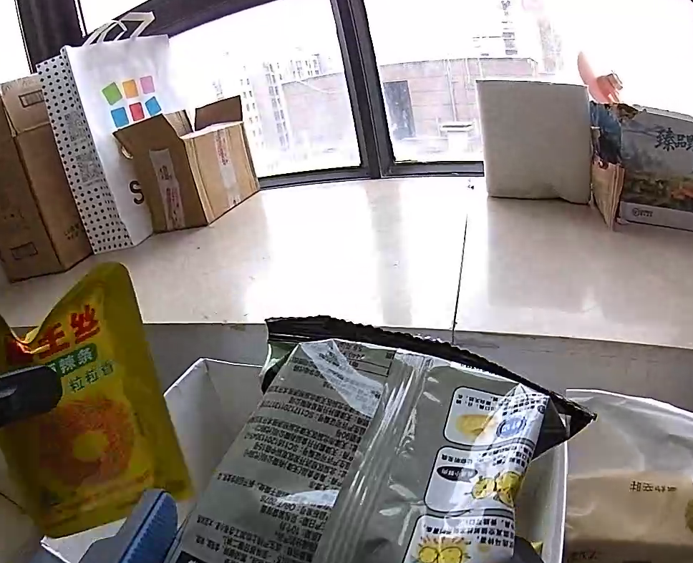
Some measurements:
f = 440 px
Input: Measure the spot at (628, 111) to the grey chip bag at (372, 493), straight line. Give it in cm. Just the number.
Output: 58.4
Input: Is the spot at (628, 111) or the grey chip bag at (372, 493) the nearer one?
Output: grey chip bag at (372, 493)
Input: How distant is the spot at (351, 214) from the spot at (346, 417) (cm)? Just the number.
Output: 55.3
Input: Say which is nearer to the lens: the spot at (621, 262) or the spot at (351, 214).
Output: spot at (621, 262)
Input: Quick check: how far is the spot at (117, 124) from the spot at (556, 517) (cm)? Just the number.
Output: 83.5
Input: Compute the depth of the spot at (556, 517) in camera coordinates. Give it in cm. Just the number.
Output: 18.2
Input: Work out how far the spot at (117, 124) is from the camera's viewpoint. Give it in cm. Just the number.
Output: 69.2
